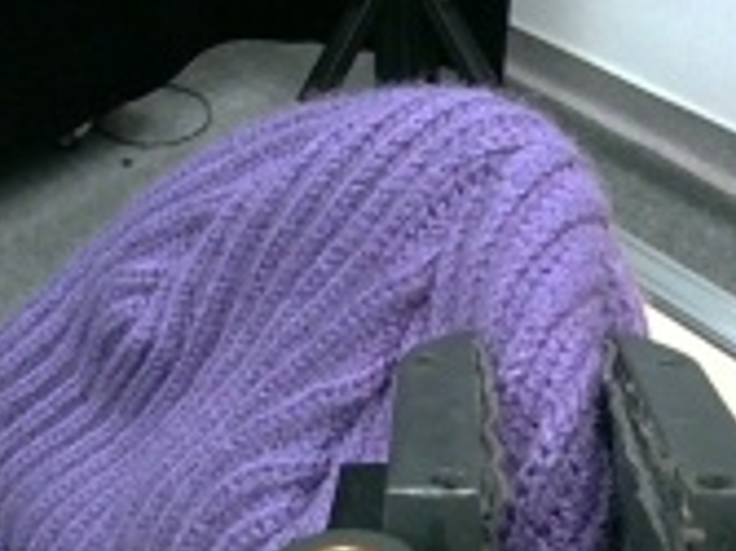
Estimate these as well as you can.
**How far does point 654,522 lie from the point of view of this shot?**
0.080 m

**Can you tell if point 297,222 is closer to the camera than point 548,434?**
No

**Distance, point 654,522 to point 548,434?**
0.018 m

